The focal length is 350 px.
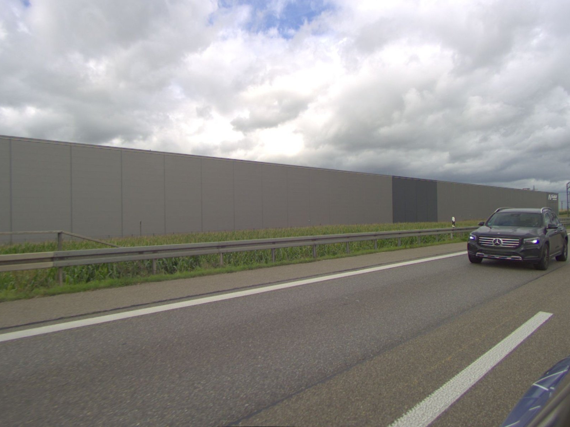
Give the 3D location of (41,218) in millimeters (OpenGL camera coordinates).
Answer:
(-34689, -720, -48053)

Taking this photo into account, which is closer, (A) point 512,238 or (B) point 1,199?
(A) point 512,238

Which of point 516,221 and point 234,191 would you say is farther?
point 234,191

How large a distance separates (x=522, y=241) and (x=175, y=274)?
12.6 metres

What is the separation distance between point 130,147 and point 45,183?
1354 centimetres

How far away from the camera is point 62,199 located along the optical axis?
163 feet

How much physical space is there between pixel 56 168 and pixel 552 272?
57.1 metres

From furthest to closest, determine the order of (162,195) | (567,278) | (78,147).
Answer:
(162,195) > (78,147) > (567,278)

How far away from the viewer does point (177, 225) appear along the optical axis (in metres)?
62.3

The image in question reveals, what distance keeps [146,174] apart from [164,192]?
4316 mm

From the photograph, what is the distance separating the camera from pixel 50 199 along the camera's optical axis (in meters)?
48.8

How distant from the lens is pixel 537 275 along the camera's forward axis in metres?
8.84

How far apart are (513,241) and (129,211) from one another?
56219 millimetres

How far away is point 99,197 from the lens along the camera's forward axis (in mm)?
53321

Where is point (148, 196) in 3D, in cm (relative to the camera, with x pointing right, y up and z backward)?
(-2326, 276, -5858)

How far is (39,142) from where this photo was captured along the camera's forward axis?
1887 inches

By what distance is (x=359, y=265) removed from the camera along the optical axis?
9983 millimetres

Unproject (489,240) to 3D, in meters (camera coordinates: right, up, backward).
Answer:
(5.71, -0.73, -10.39)

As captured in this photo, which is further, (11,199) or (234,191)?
(234,191)

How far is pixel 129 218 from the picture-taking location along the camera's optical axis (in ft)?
185

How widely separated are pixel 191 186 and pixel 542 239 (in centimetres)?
5968

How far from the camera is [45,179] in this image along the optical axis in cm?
4833

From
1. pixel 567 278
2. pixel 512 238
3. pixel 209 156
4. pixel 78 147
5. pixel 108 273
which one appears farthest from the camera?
pixel 209 156
